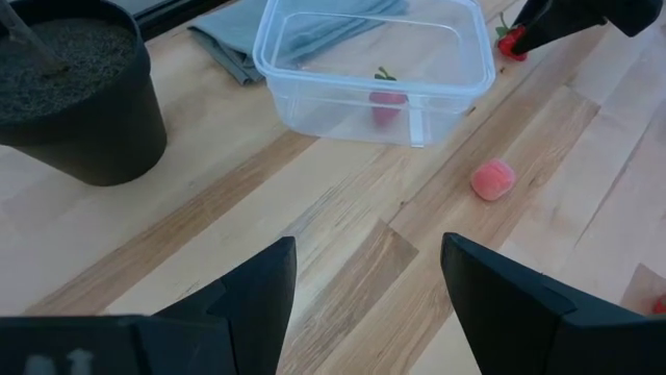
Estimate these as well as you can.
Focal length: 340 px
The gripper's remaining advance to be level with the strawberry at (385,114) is 16.9 cm.
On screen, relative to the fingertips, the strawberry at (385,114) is higher.
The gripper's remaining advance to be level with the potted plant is 10.8 cm.
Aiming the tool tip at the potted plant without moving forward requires 16.5 cm left and 2.8 cm up.
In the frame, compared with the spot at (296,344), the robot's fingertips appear higher.
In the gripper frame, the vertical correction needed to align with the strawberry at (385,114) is 2.2 cm up.
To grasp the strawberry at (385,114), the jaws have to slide right.
